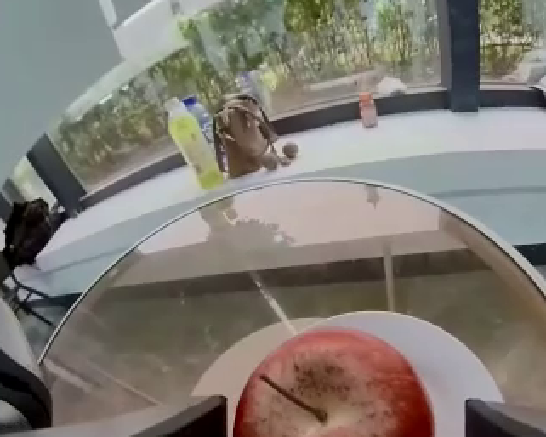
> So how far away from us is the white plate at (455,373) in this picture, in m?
0.115 m.
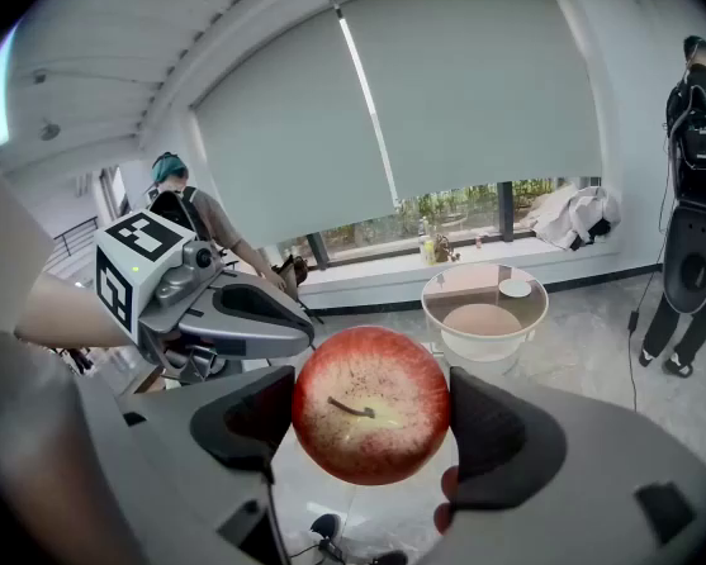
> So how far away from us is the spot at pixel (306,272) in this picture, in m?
2.086 m.
